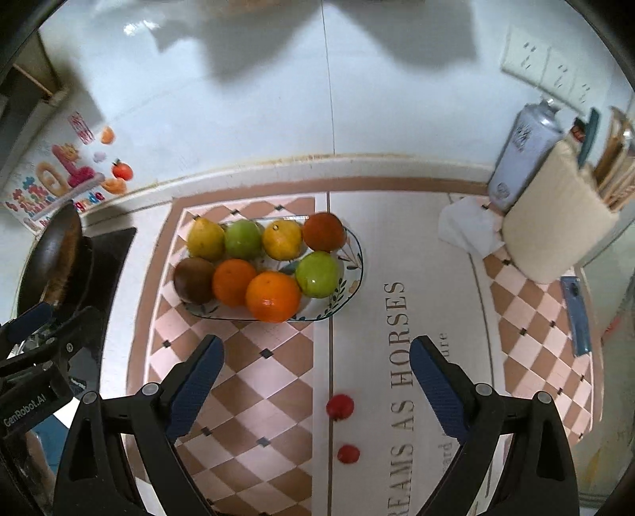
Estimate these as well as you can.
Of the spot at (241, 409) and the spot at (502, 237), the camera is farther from the spot at (502, 237).
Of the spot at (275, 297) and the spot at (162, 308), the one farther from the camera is the spot at (162, 308).
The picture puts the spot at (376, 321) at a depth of 0.31 m.
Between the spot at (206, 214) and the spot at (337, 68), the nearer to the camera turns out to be the spot at (337, 68).
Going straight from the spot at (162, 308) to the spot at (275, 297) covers 0.23 m.
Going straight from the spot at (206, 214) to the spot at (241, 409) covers 0.34 m.
